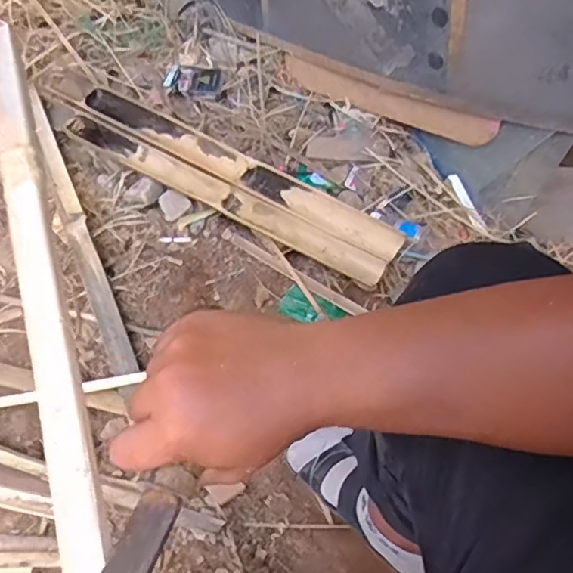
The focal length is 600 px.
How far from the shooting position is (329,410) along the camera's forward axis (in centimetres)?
32.8

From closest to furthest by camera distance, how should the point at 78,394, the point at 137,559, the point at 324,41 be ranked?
the point at 137,559
the point at 78,394
the point at 324,41

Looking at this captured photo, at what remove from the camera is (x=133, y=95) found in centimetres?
115.6

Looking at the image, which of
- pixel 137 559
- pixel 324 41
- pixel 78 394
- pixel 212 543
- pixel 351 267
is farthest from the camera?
pixel 324 41

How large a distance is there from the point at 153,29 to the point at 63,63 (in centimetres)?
19.9

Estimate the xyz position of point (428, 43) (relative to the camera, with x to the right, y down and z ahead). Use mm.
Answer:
(207, -355, 887)

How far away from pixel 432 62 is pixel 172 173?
0.46 m

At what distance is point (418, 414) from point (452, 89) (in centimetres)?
70.5

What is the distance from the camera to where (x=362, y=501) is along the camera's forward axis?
688mm

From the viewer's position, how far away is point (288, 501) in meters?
0.79

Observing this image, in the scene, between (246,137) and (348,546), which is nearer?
(348,546)

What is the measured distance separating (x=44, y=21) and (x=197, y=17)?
1.072 ft

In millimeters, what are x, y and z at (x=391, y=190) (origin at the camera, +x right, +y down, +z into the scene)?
(175, -161, 1011)

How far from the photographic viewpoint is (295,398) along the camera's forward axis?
0.33m

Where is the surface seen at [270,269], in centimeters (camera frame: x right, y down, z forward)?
(-2.6, -2.7, 97.5)

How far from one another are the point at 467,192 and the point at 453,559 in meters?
0.70

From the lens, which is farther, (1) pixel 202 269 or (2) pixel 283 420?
(1) pixel 202 269

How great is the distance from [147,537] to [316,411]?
111 mm

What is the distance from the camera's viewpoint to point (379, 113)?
1057 millimetres

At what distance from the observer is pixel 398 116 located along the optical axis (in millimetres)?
1031

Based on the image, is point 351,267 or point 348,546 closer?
point 348,546

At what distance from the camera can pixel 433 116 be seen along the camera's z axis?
96.7 centimetres

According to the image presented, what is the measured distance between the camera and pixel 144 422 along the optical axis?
327 millimetres
